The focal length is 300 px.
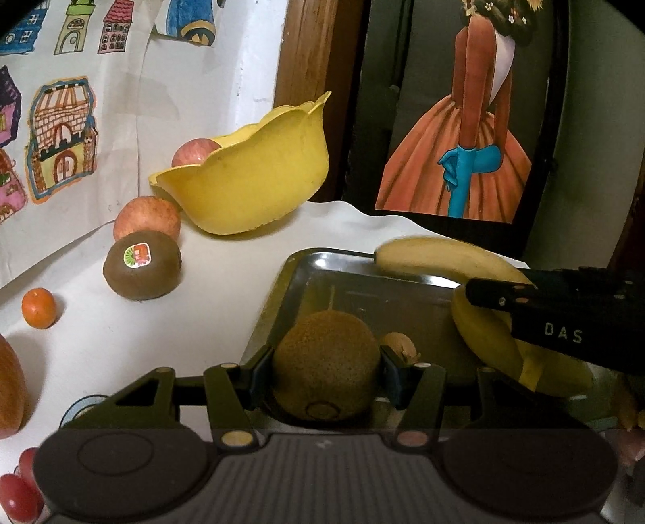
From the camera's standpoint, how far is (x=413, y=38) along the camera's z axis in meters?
0.510

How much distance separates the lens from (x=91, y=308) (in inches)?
7.32

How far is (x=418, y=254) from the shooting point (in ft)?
0.674

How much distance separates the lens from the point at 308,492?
0.045 metres

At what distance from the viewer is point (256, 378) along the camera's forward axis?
0.107m

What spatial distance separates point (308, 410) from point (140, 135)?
1.063ft

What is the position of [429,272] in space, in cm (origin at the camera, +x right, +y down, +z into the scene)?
(7.5, -0.6, 20.8)

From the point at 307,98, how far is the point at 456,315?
15.10 inches

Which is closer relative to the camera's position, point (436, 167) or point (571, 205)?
point (436, 167)

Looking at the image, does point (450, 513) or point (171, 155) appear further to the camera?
point (171, 155)

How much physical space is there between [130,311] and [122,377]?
66 mm

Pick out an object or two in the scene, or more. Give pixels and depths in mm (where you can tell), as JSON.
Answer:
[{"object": "stickered kiwi", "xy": [142, 271], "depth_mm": 186}, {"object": "yellow scalloped bowl", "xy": [250, 186], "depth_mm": 248}, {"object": "fuzzy brown kiwi", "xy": [327, 367], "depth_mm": 121}, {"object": "steel tray", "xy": [319, 266], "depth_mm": 283}, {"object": "banana", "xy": [440, 256], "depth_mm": 200}, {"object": "large apple", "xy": [10, 393]}]

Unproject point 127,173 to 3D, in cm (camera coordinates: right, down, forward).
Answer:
(-21.4, -11.7, 25.7)

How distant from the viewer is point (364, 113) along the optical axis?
59.9 cm

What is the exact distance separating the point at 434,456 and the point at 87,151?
1.068ft

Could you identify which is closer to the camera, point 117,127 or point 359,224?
point 117,127

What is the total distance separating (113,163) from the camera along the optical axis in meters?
0.233

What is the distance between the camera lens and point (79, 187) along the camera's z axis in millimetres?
198
